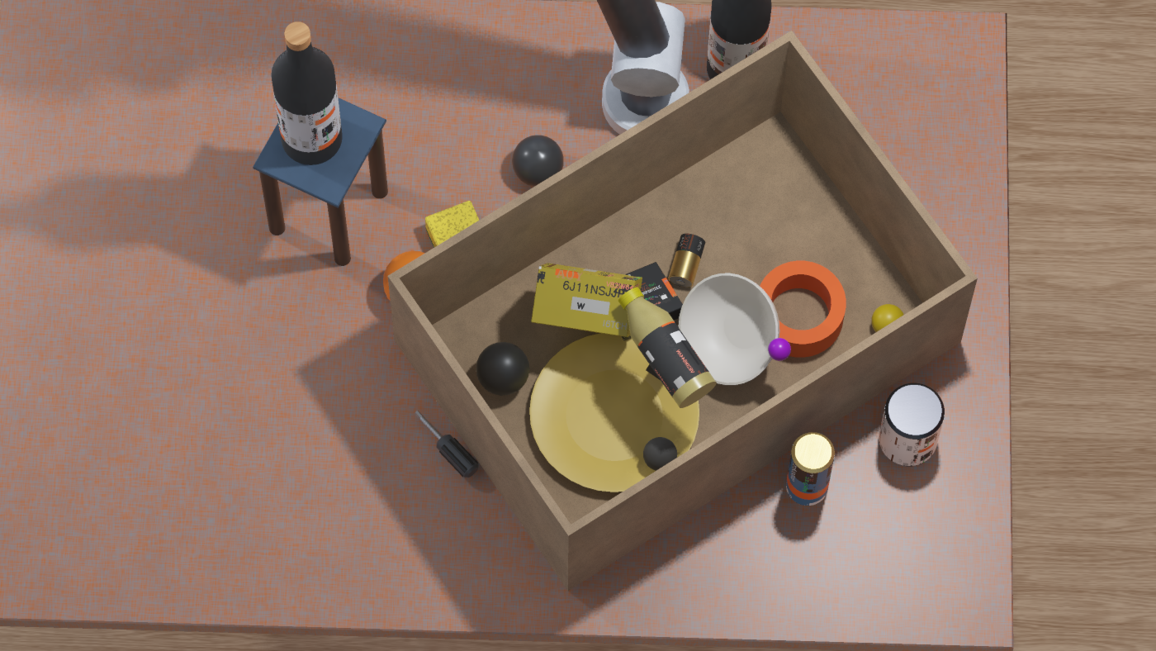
Query: How much is the distance from the bottle located at column 666, row 349 to the surface at column 477, row 466? Round it.
Result: Approximately 30 centimeters.
Query: Say which is more distant from the camera: the ball located at column 659, row 453 or the surface at column 1062, row 2.
Result: The surface at column 1062, row 2.
Query: Say the depth of the surface at column 477, row 466. Round it.
Result: Approximately 512 centimeters.
